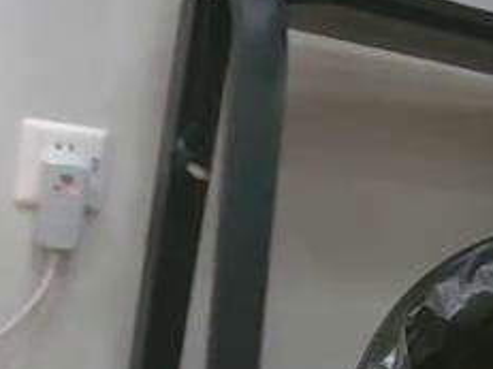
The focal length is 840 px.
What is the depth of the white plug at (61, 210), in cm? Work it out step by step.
Actual span ≈ 9.5 cm
Opposite edges: (56, 248), (69, 153)
Span in pixels = √((69 − 56)² + (248 − 153)²) = 96 px
Distance from the camera = focal length × actual span / span in pixels = 840 × 9.5 / 96 = 83.1 cm
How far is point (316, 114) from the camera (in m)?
0.941
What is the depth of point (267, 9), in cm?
63.1
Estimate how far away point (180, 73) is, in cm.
73.5
